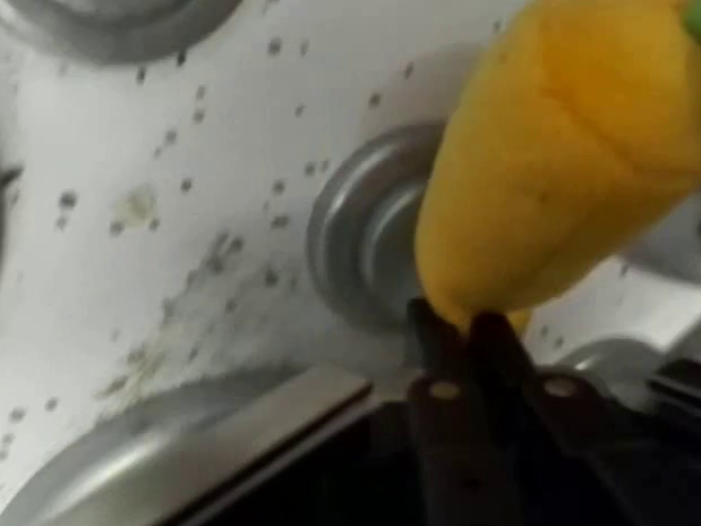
Input: Give me the range from the camera to the spot at pixel <189, 282>. Report lengths in m.
Output: Approximately 0.194 m.
Input: how about the spot at pixel <384, 348>, is it farther than 0.13 m from the camera
(yes/no)
Output: Yes.
Input: What depth would a depth sensor at the camera report for the spot at pixel <128, 152>? Report lengths in m.
Output: Approximately 0.175 m.
Input: What is the true 3D distance from the spot at pixel <384, 348> to the spot at pixel <73, 295>? Report lengths in m.
Output: Approximately 0.081 m.
Input: From this vantage point, how far off is the spot at pixel <73, 295>? Report lengths in m.
Output: Approximately 0.185 m.
Input: Determine the additional camera distance of the spot at pixel <299, 260> over the spot at pixel <16, 129>. Report lengths in m.
Output: Approximately 0.036 m.
Input: Let me know the depth of the spot at pixel <259, 214>. Report lengths in m.
Output: Approximately 0.192 m.
Input: If I drew a straight line from the spot at pixel <299, 260> to the spot at pixel <128, 152>, how long would it be? Report lengths in m.
Output: Approximately 0.049 m.
